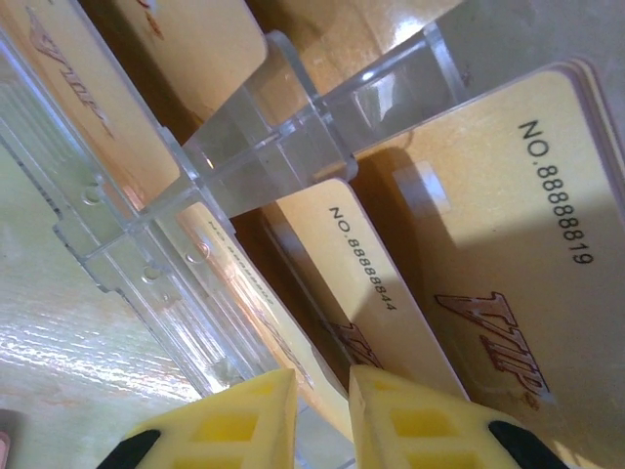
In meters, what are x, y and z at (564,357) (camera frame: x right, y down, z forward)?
(0.048, 0.023, 0.072)

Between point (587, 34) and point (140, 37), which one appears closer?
point (140, 37)

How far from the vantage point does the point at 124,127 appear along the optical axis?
0.291ft

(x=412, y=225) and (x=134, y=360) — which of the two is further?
(x=134, y=360)

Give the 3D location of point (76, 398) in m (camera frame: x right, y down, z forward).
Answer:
(-0.099, 0.068, 0.156)

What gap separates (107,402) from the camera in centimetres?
15.9

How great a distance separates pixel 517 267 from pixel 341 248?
0.032m

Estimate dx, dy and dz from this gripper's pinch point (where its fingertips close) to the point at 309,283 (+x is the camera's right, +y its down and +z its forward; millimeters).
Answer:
(-3, -24, 3)

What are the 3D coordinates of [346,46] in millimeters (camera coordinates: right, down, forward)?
(5, -32, 64)

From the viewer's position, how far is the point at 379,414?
6.7 centimetres

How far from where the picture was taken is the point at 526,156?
0.056 m

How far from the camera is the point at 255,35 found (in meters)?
0.060

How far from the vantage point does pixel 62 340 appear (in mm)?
151

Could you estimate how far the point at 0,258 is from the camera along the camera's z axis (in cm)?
14.2

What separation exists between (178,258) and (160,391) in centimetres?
5.9

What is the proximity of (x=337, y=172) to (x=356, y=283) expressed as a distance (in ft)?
0.080

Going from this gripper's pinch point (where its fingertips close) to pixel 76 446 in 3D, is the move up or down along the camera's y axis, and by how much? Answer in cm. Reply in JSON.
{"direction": "down", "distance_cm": 5.3}

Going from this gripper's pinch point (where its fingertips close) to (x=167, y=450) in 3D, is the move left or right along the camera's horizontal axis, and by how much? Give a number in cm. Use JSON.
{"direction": "left", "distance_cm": 2.5}

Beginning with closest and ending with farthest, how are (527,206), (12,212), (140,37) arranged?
(527,206) < (140,37) < (12,212)

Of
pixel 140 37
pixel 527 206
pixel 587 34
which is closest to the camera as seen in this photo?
pixel 527 206

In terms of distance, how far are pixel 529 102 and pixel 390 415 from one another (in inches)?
2.22

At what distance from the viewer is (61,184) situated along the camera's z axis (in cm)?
14.1

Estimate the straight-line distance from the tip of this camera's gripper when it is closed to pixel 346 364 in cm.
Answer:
1.6

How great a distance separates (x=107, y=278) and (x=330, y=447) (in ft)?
0.419

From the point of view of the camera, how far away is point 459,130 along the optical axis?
0.198 feet

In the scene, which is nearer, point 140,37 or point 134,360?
point 140,37
